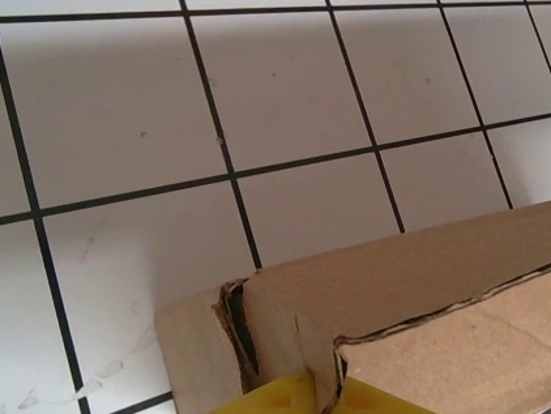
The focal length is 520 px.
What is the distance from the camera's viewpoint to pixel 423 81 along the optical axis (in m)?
0.360

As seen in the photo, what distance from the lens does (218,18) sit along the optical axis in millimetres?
310

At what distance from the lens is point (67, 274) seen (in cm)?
24.6

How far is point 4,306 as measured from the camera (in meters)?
0.234

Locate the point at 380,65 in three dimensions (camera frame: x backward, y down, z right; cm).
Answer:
(-34.9, -9.6, 7.2)

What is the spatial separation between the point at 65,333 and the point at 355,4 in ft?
0.896

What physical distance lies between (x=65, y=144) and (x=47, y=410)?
124 mm

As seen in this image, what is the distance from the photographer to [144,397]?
245mm

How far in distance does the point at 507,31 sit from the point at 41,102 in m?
0.349

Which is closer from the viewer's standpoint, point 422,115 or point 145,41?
point 145,41

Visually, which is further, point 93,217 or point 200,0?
point 200,0

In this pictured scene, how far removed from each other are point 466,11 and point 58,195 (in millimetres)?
326

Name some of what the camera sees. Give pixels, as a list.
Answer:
- paper box (519,302)

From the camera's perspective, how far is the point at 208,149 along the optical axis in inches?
11.32

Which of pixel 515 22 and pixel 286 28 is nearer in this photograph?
pixel 286 28

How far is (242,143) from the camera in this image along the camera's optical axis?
0.973 ft

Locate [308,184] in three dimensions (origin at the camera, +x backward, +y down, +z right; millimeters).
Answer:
(-306, -13, 20)

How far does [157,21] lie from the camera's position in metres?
0.295
